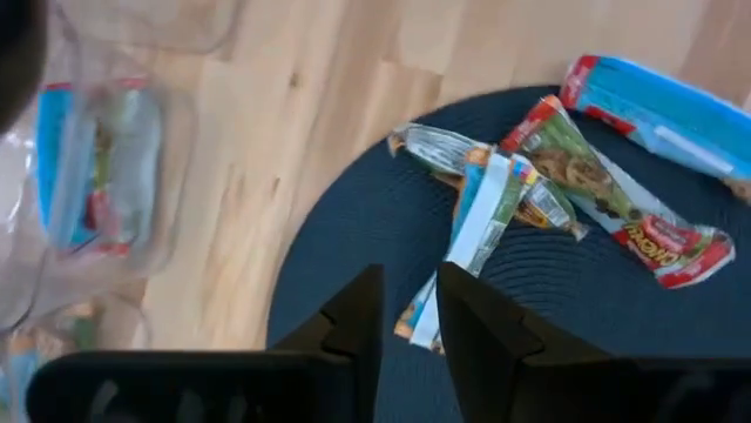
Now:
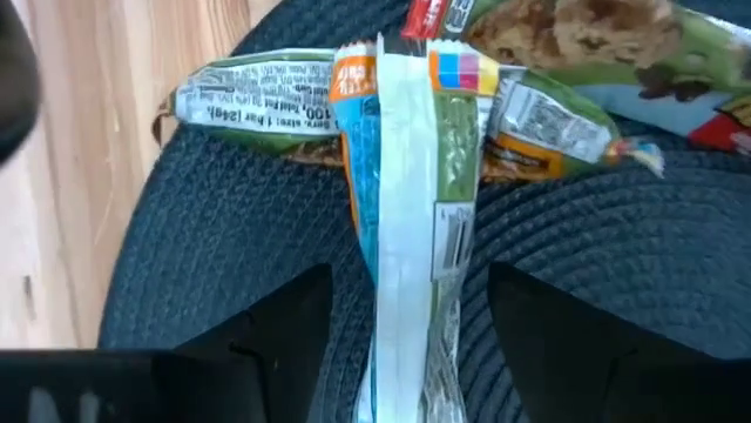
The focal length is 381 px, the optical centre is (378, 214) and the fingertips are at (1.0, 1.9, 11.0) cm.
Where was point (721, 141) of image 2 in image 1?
[623, 241]
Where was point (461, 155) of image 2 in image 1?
[509, 204]
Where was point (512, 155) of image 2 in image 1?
[529, 212]
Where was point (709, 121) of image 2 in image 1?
[619, 230]
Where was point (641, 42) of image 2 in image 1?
[598, 188]
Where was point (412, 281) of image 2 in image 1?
[472, 242]
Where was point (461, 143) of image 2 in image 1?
[511, 199]
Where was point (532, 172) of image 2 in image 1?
[534, 221]
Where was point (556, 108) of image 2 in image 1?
[553, 200]
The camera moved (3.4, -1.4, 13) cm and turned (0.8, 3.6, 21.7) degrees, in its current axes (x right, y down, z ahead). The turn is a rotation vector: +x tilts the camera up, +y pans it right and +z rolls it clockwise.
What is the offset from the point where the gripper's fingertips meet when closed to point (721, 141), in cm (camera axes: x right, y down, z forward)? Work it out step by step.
Match in image 1: (623, 241)
Lens distortion: small
With the camera's turn undone = (623, 241) rotated by (-0.8, -3.6, -21.7) degrees = (585, 160)
Shift in x = 585 − 721 = -136 px
Pixels from centre = 585 − 378 = 207 px
Depth = (focal length × move right − pixels from centre × move ahead) / shift = (381 × 3.4 − 207 × 13) / (-136) = (1295.4 − 2691) / (-136) = -1395.6 / (-136) = 10.3 cm
Right of the camera = (x − centre x) × depth / focal length = (721 − 378) × 10.3 / 381 = 9.3 cm
Down from the camera = (y − centre y) × depth / focal length = (141 − 214) × 10.3 / 381 = -2.0 cm
Offset = (right, down, depth) − fingertips = (9.3, -2.0, 10.3) − (1.0, 1.9, 11.0) = (8.3, -3.9, -0.7) cm
Between the fingers? no
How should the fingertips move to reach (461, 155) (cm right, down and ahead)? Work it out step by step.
Match in image 1: (509, 204)
Lens distortion: small, but the parallax is too slight for a reliable depth
Depth by eye ≈ 9.1 cm
Right of the camera = (x − centre x) × depth / focal length = (461 − 378) × 9.1 / 381 = 2.0 cm
Down from the camera = (y − centre y) × depth / focal length = (155 − 214) × 9.1 / 381 = -1.4 cm
Offset = (right, down, depth) − fingertips = (2.0, -1.4, 9.1) − (1.0, 1.9, 11.0) = (1.0, -3.3, -1.9) cm
Between the fingers? no
